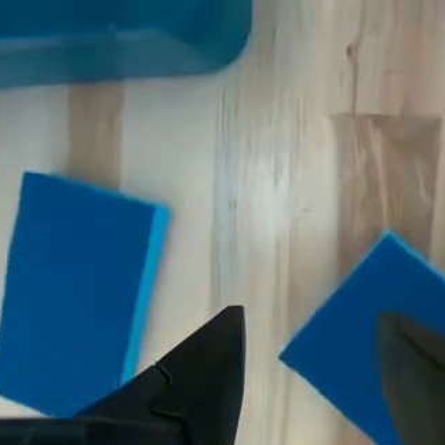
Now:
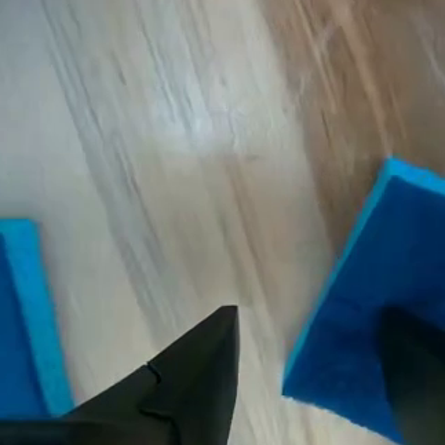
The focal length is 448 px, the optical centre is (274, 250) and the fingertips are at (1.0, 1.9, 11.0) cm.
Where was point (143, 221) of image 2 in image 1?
[232, 231]
